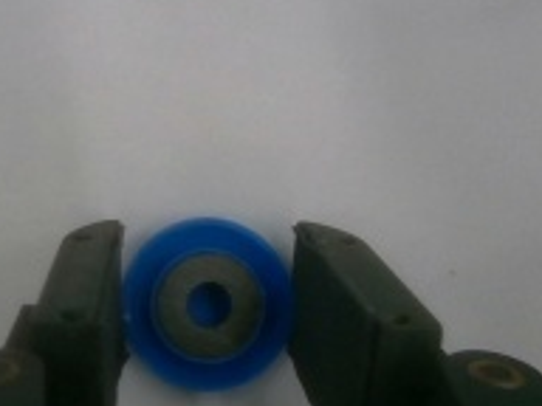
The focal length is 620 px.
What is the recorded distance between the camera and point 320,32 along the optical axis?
4.69 inches

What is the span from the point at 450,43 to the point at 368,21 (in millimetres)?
16

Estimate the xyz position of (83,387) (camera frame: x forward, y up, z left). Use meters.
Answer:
(0.066, -0.021, 0.021)

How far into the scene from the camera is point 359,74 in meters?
0.120

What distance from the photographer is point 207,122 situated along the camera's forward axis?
0.113 m

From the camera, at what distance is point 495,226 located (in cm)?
12.2

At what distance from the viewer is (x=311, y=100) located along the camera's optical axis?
0.386 feet

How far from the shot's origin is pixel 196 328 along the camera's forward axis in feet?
0.329

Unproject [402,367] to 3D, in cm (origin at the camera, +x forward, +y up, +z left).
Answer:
(6.7, -1.7, -1.3)

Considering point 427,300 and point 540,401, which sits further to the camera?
point 427,300

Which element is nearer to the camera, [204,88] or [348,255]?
[348,255]

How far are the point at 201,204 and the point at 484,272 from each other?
0.174 ft

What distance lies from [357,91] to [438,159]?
20 millimetres

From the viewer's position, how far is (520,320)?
12.1 cm

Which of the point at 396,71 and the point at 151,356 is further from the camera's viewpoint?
the point at 396,71

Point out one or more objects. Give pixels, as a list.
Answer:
- small blue ring [207,305]

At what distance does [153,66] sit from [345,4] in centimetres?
3.8

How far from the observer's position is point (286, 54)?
11.7 cm
